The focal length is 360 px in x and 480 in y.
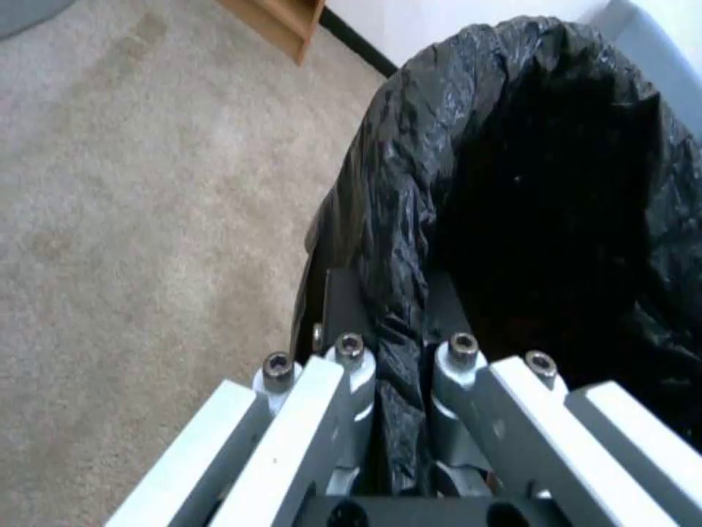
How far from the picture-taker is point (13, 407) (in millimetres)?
313

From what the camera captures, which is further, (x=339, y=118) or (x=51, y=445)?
(x=339, y=118)

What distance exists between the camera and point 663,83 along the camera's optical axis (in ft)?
3.777

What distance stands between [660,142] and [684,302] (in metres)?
0.065

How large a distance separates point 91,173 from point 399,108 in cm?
49.8

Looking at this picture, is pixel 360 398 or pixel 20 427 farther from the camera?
pixel 20 427

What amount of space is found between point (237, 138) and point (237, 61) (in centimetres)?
21.4

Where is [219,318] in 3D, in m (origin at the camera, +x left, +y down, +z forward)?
(0.174, 0.054, 0.468)

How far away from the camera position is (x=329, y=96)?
0.969 meters

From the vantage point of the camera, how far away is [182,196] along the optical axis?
1.741ft

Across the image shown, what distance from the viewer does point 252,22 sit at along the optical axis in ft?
2.981

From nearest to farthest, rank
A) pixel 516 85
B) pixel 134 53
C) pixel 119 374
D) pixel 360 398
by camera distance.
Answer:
pixel 360 398, pixel 516 85, pixel 119 374, pixel 134 53

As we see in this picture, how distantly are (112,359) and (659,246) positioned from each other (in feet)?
1.519

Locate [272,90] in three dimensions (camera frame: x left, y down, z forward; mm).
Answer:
(184, -298, 822)

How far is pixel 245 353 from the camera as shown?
0.463 m

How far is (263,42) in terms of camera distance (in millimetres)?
909

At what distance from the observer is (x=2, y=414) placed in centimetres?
30.7

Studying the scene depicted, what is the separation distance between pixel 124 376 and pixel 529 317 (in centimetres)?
38.7

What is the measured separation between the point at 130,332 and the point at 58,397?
3.12 inches

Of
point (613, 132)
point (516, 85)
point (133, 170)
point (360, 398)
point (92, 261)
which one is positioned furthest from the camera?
point (133, 170)

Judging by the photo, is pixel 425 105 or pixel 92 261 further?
pixel 92 261

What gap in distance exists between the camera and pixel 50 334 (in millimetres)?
354

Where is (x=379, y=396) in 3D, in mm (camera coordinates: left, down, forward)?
(-7, 26, 92)
